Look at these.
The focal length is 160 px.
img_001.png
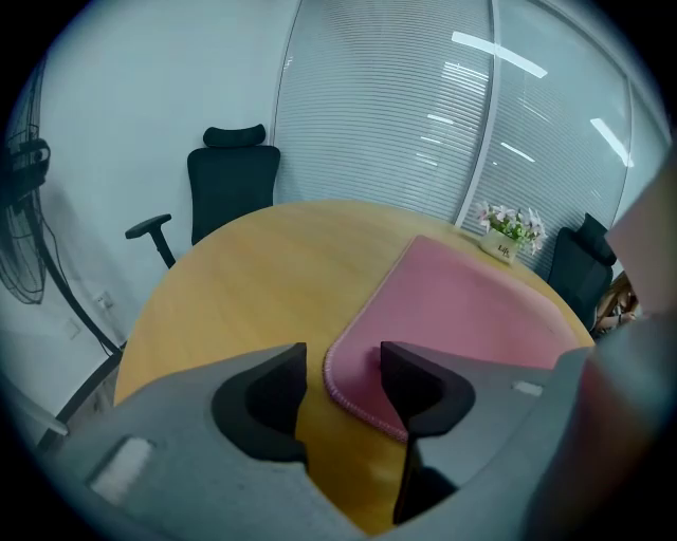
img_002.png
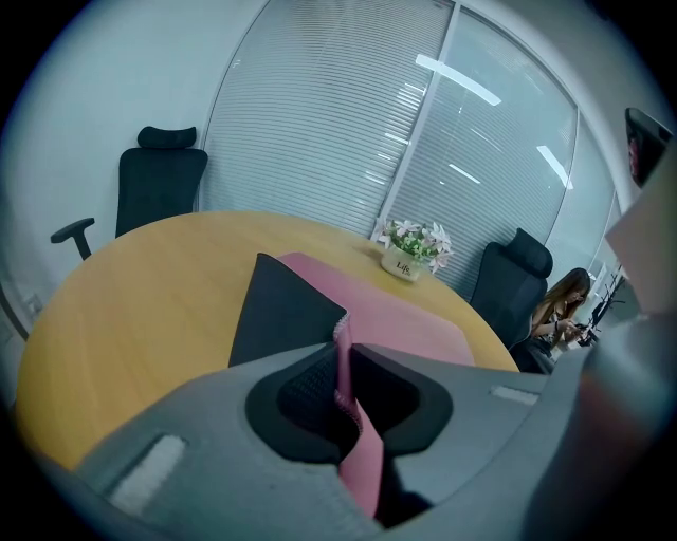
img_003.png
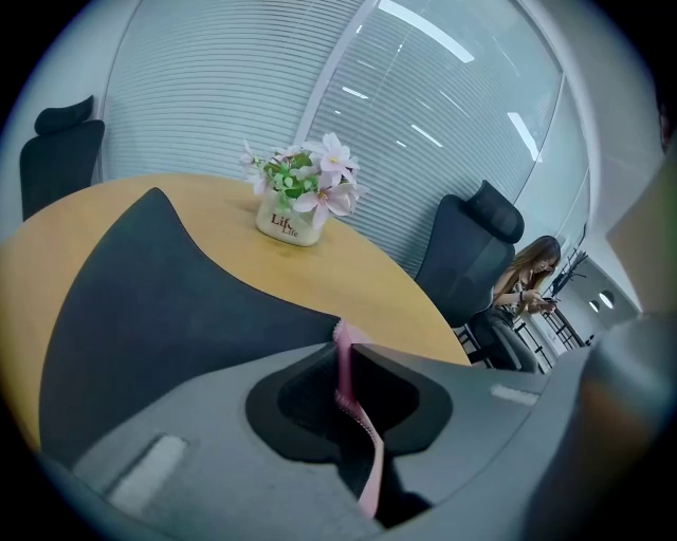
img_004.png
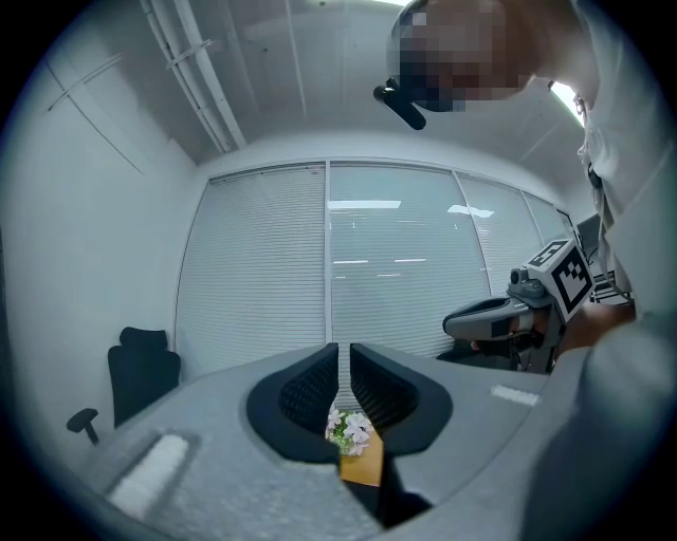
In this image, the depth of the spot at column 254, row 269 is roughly thirty-six inches.
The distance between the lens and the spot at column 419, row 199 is forty-one inches.
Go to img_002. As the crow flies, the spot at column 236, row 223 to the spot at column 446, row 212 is thirty-five inches.
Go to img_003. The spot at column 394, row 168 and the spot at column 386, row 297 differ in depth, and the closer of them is the spot at column 386, row 297.
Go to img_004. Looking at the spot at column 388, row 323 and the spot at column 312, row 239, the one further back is the spot at column 312, row 239.
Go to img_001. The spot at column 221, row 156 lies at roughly twenty-five inches from the camera.
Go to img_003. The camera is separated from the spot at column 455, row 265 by twenty-five inches.
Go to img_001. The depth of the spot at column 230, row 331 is five inches.
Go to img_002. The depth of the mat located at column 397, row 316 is eleven inches.
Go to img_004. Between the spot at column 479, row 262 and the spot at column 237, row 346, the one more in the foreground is the spot at column 237, row 346.
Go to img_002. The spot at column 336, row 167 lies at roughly twenty-six inches from the camera.
